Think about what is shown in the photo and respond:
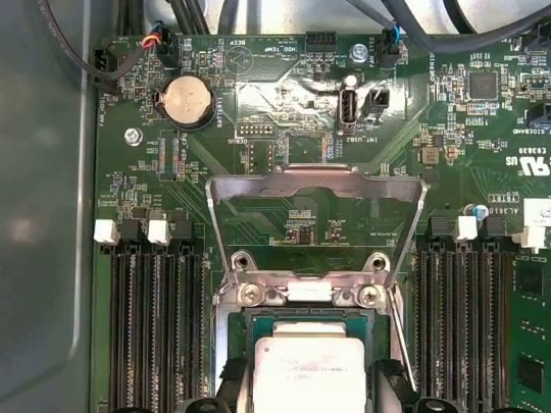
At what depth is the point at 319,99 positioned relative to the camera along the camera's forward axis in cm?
16.9

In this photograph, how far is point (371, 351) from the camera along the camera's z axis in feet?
0.52

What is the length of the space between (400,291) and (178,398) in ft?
0.33

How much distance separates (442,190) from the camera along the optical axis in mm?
164

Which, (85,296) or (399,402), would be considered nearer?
(399,402)

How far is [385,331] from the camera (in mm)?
160

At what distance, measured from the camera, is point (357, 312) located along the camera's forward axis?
158mm

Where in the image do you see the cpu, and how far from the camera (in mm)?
[311,395], 152 mm

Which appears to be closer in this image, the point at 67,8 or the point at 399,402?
the point at 399,402

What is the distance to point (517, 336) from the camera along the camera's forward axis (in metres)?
0.15

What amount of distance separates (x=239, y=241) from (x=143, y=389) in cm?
7.1

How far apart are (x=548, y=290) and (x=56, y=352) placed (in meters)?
0.18

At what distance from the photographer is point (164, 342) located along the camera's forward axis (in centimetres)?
16.4

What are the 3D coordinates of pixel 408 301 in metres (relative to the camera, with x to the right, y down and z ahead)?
(0.054, 0.038, 0.160)

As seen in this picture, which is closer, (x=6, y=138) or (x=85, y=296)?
(x=6, y=138)

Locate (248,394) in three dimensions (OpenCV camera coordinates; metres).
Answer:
(-0.009, 0.064, 0.136)

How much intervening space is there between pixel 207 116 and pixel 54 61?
0.06m

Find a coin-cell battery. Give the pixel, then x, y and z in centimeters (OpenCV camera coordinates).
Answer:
(188,100), at (-3.5, -4.3, 16.6)

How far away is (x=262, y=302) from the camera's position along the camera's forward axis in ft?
0.53
